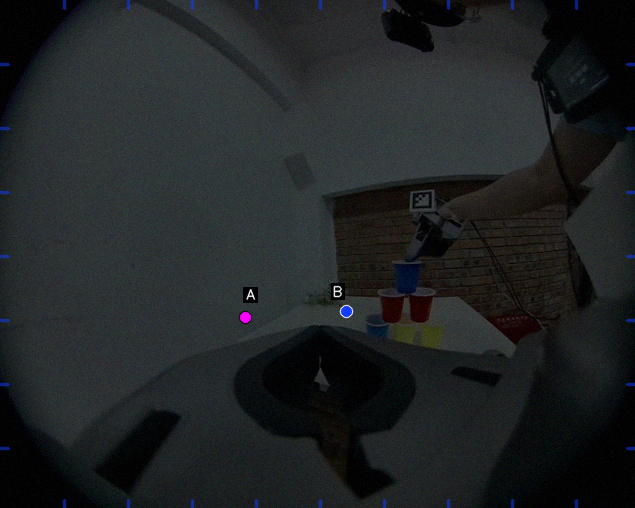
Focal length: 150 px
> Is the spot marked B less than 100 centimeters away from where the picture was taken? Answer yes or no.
yes
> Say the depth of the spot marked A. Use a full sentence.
Relative to the camera, the spot marked A sits at a depth of 55.4 centimeters.
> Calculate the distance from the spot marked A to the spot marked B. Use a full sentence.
The distance of the spot marked A from the spot marked B is about 43.2 centimeters.
